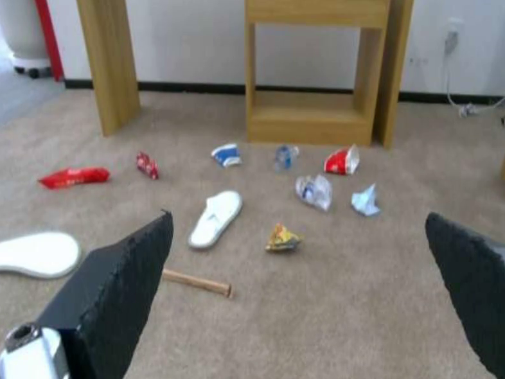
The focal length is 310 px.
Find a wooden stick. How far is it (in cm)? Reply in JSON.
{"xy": [196, 281], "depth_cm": 78.6}
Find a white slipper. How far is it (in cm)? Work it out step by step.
Pixel: (224, 205)
Opposite edges: (204, 211), (225, 228)
Size in pixels = sqrt((225 - 204)^2 + (228 - 211)^2) = 27 px
Physical size ≈ 8.8 cm
Distance = focal length * physical size / size in pixels = 310 * 8.8 / 27 = 101.0 cm
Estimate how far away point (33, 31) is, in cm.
200.7
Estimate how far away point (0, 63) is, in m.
2.40
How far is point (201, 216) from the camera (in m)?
1.01
